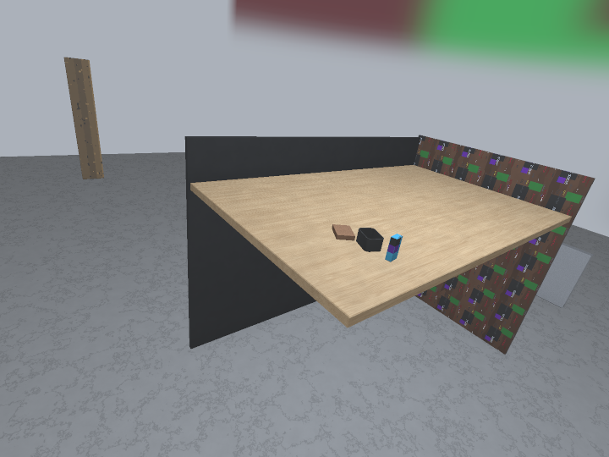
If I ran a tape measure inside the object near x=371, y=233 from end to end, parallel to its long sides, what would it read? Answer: roughly 2.7 in
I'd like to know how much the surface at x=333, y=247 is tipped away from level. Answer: roughly 0°
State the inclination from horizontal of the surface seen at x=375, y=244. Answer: roughly 89°
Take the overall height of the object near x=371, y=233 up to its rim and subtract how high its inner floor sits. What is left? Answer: roughly 1.5 in
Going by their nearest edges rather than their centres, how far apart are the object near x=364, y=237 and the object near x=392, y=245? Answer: roughly 1.3 in
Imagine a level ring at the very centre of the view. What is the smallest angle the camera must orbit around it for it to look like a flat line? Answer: roughly 24°
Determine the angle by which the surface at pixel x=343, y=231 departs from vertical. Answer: roughly 88°
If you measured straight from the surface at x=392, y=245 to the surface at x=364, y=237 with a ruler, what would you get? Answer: roughly 3.4 in
